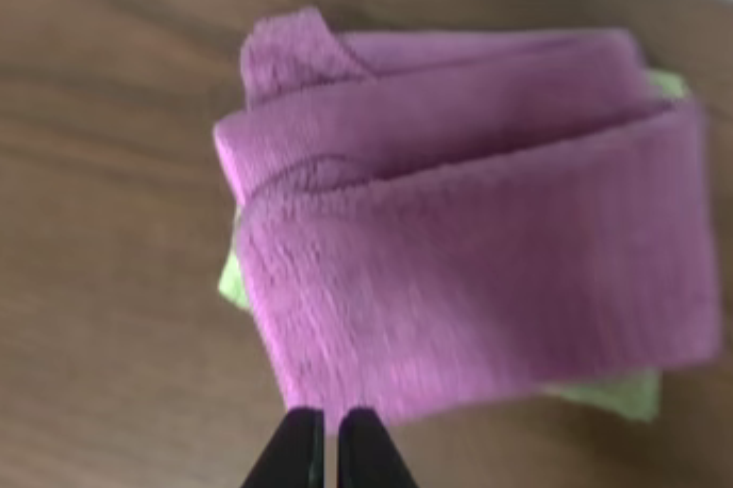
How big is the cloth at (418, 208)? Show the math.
Physical size ≈ 14.7 cm
Endpoints: (239, 227), (704, 180)
Apparent size = √((704 - 239)² + (227 - 180)²) = 467 px
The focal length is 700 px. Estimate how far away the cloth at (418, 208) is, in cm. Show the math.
Depth = focal length · physical size / apparent size = 700 · 14.7 / 467 = 22.0 cm
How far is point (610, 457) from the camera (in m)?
0.265
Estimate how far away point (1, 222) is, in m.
0.293
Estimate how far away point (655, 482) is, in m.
0.263
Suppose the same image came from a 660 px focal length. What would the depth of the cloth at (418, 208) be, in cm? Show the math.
Depth = focal length · physical size / apparent size = 660 · 14.7 / 467 = 20.8 cm
